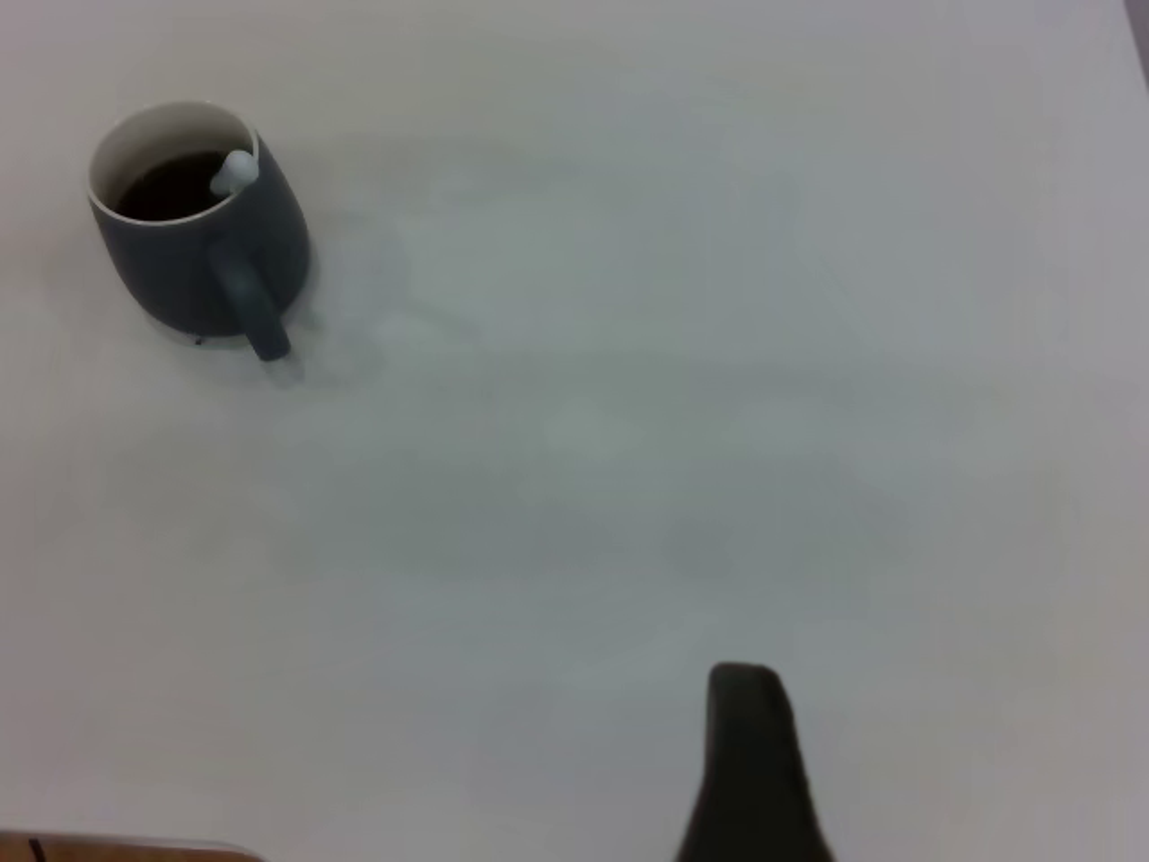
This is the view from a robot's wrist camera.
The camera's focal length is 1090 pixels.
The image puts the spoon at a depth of 50 centimeters.
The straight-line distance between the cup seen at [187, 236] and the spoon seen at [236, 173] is 4 centimeters.
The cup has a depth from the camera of 50 centimeters.
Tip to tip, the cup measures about 13 centimeters.
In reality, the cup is 9 centimeters wide.
